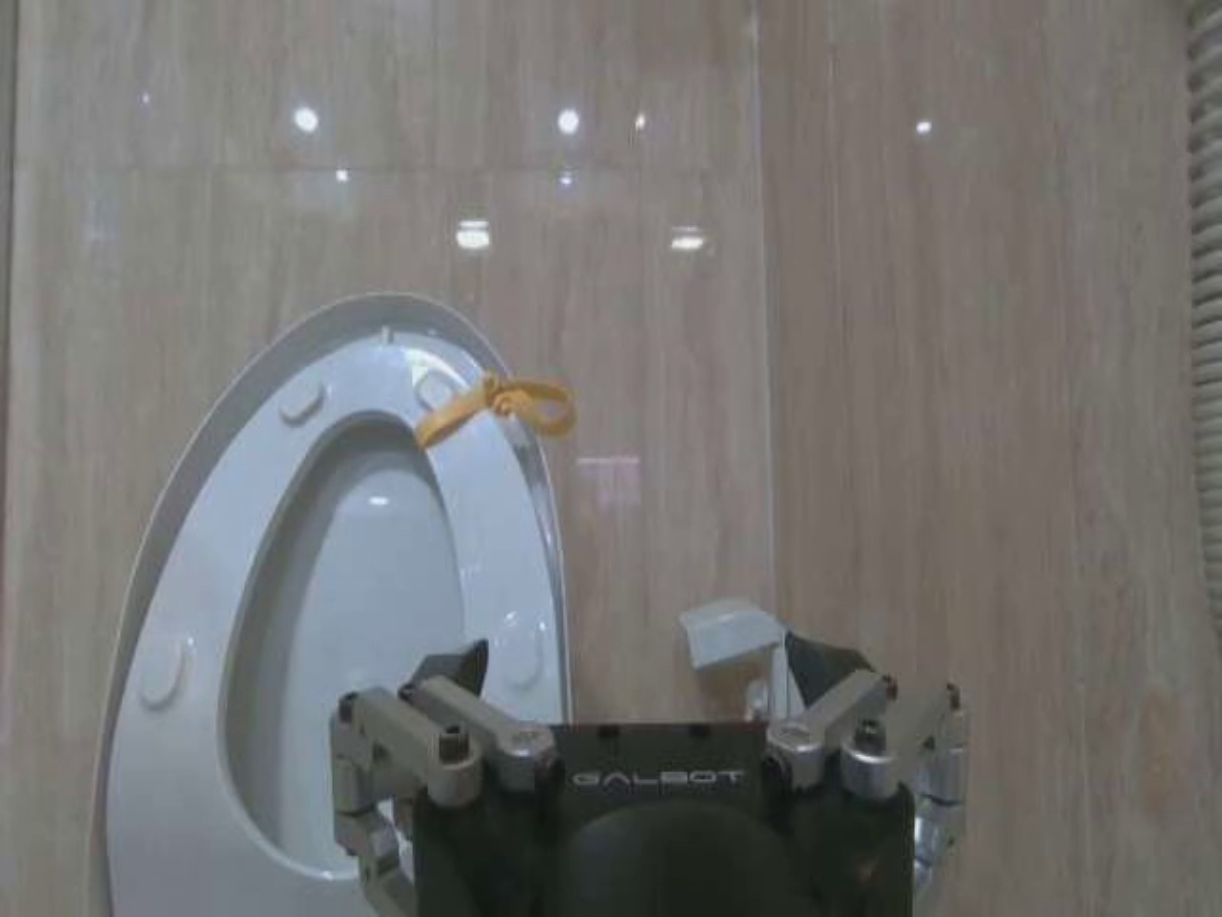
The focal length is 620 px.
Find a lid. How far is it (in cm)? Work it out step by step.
Position in the image: (325, 610)
Edges: (125, 605), (564, 605)
Size in the image = 564 - 125 = 439 px
True size ≈ 40.7 cm
Depth = focal length × true size / size in the image = 620 × 40.7 / 439 = 57.5 cm
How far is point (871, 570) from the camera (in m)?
0.62
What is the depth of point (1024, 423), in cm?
40.5
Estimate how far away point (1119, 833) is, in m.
0.34
